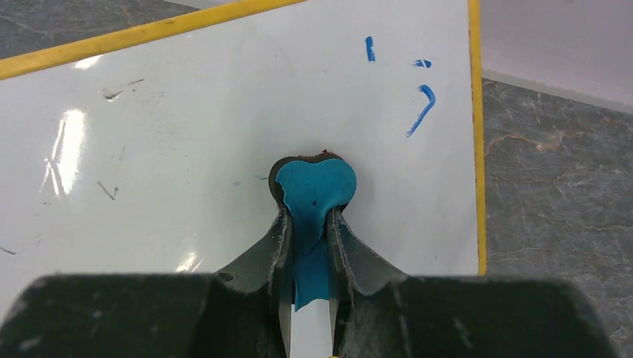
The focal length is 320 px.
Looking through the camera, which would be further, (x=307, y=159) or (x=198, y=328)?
(x=307, y=159)

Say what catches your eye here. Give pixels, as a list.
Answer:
- blue strokes (431, 98)

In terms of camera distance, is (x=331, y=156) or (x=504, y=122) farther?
(x=504, y=122)

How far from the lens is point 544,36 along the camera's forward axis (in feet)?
0.977

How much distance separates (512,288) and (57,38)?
1.351ft

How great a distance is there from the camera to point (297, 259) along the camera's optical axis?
13.7 cm

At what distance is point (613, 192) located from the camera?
0.950 ft

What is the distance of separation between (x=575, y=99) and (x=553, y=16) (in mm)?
94

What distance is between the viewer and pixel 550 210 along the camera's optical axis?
280mm

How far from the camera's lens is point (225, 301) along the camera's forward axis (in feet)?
0.134

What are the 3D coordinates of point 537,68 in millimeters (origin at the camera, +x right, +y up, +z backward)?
(227, 113, -325)

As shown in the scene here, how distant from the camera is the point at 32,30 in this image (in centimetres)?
30.9

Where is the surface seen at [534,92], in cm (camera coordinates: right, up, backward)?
(22.1, 8.9, -32.1)

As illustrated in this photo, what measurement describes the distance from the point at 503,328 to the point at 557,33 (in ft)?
1.190

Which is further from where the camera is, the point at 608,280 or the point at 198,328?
the point at 608,280

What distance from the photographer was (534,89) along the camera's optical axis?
323 mm

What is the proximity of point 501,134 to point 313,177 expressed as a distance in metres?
0.245

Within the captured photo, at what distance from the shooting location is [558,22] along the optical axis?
0.925 feet
